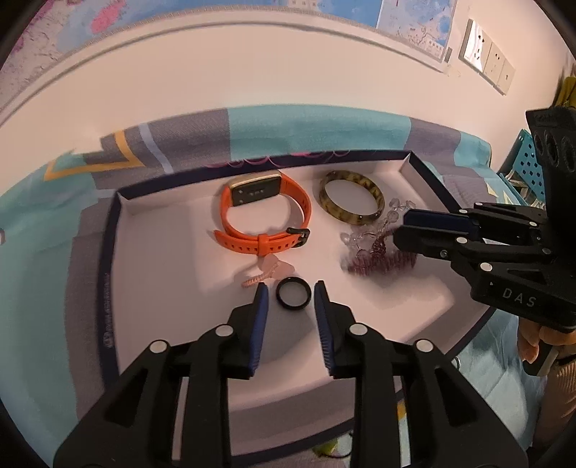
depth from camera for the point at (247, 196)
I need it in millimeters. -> I'd say 166mm.
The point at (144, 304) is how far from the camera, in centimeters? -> The depth is 11.5cm.
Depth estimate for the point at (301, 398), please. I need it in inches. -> It's roughly 3.9in from the lens.
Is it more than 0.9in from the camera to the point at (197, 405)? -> yes
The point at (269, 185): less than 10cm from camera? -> no
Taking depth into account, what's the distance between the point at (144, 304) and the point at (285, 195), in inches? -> ~5.4in
